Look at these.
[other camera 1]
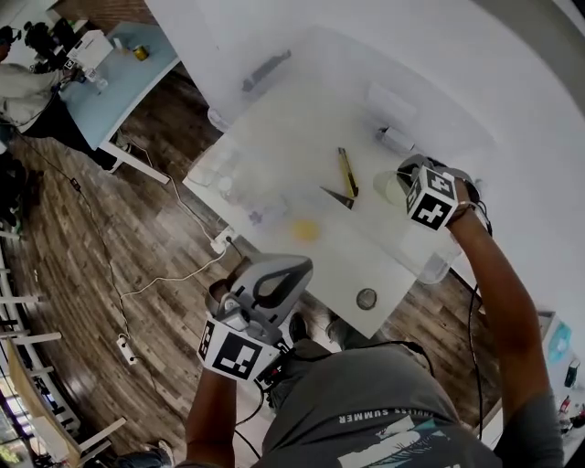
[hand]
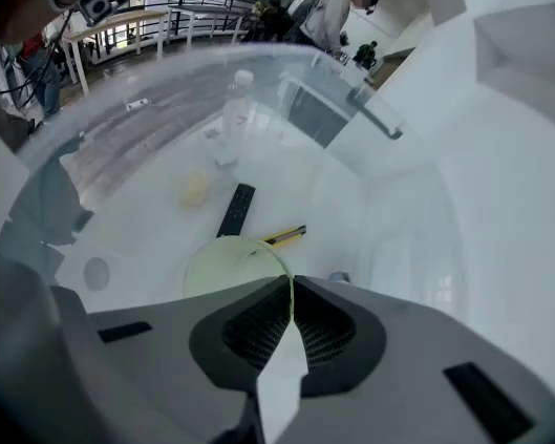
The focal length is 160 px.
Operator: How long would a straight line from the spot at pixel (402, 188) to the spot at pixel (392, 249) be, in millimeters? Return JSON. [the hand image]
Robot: {"result_mm": 191}
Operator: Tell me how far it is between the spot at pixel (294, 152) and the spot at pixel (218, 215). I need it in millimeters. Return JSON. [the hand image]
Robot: {"result_mm": 316}
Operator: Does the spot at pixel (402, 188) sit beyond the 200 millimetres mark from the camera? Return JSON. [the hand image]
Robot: {"result": true}
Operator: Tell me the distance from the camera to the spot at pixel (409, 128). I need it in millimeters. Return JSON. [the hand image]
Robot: {"result_mm": 281}
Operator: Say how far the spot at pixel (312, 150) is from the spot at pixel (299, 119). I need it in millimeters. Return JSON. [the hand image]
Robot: {"result_mm": 119}
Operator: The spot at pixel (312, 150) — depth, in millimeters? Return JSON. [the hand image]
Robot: {"result_mm": 518}
